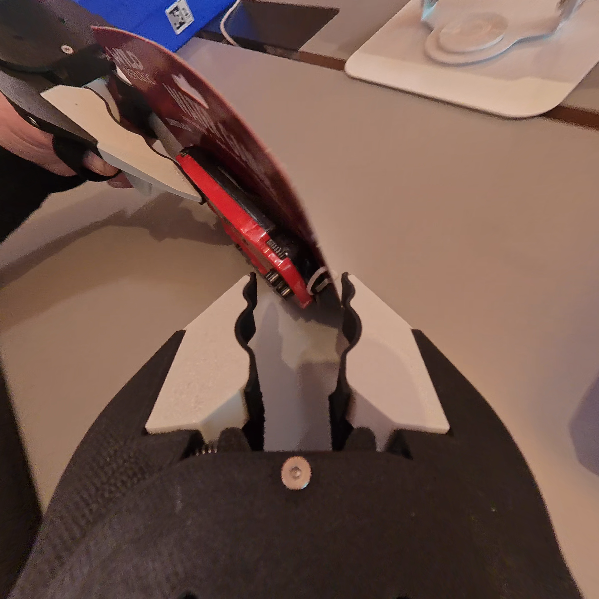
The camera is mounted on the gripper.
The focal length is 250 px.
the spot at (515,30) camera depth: 0.25 m
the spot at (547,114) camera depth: 0.21 m
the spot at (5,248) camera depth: 0.35 m
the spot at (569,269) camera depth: 0.17 m
